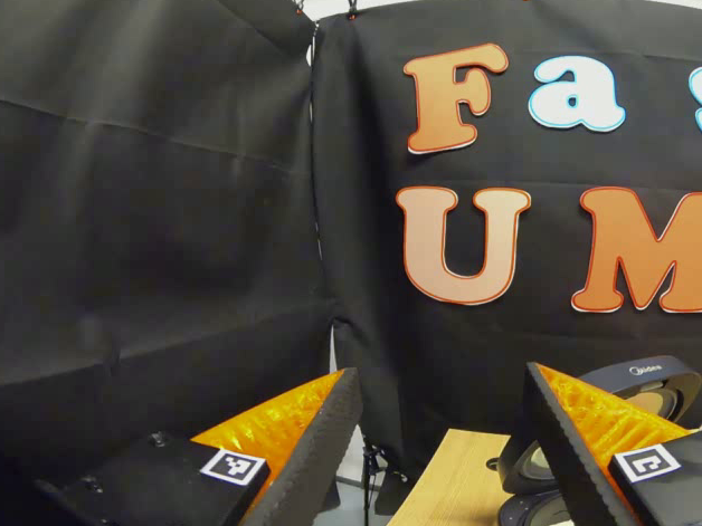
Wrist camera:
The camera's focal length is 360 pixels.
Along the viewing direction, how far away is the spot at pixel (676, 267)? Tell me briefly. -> The spot at pixel (676, 267) is at a depth of 536 mm.
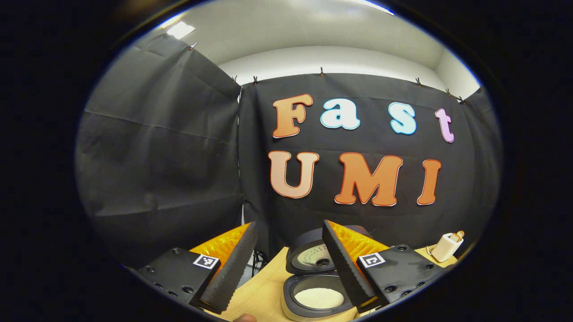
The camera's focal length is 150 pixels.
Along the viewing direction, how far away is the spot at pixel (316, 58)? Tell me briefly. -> The spot at pixel (316, 58) is at a depth of 884 mm.
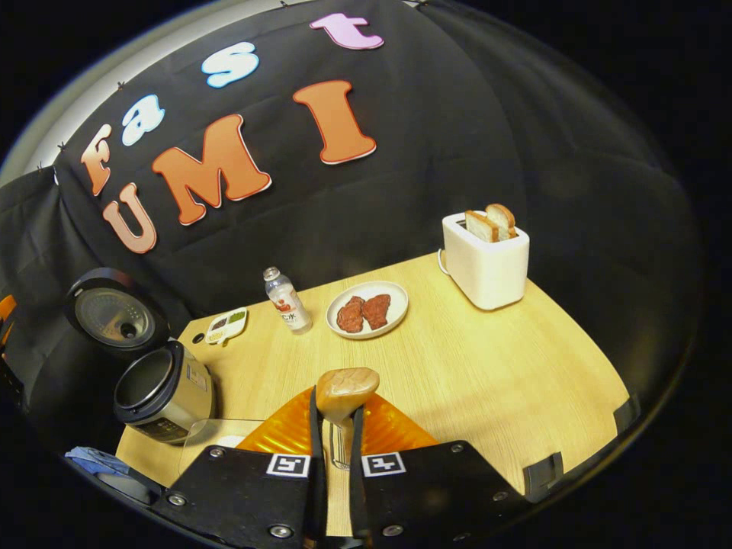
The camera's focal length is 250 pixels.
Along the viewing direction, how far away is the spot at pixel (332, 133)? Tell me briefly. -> The spot at pixel (332, 133) is at a depth of 562 mm.
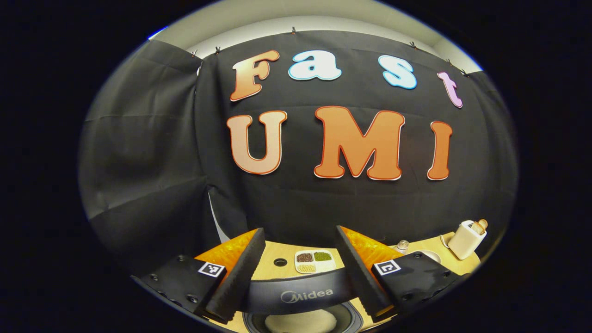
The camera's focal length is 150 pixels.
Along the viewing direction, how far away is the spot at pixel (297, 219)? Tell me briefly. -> The spot at pixel (297, 219) is at a depth of 650 mm.
